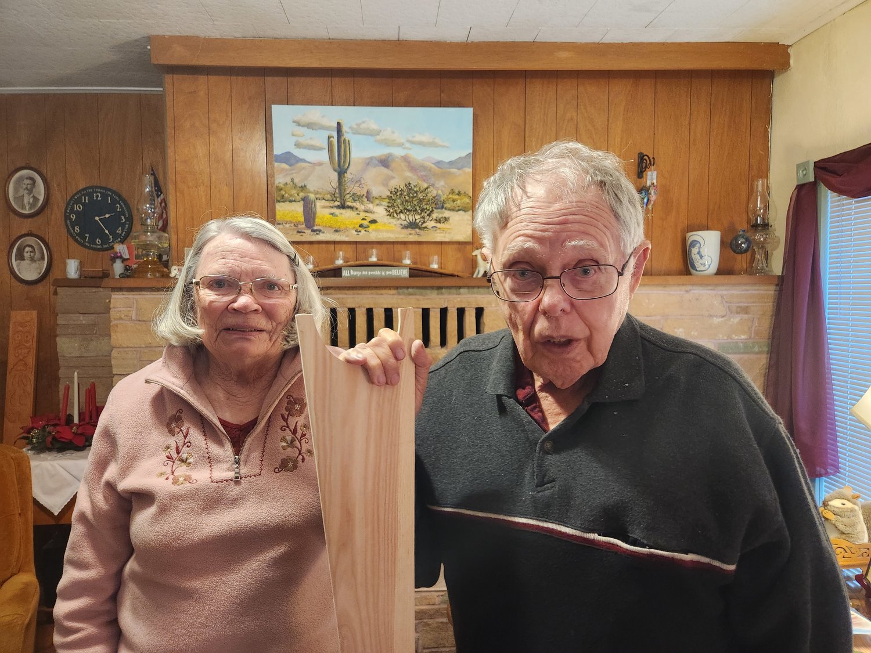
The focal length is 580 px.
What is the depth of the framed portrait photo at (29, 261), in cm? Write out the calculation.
Opposite edges: (29, 232), (29, 284)
True size ≈ 28.5 cm
Size in the image = 284 - 232 = 52 px
Distance = focal length * true size / size in the image = 580 * 28.5 / 52 = 317.9 cm
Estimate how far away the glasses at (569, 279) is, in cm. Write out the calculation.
Opposite edges: (492, 290), (624, 273)
True size ≈ 14.8 cm
Size in the image = sqrt((624 - 492)^2 + (290 - 273)^2) = 133 px
Distance = focal length * true size / size in the image = 580 * 14.8 / 133 = 64.5 cm
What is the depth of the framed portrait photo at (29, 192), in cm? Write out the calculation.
Opposite edges: (26, 166), (26, 218)
True size ≈ 28.2 cm
Size in the image = 218 - 166 = 52 px
Distance = focal length * true size / size in the image = 580 * 28.2 / 52 = 314.5 cm
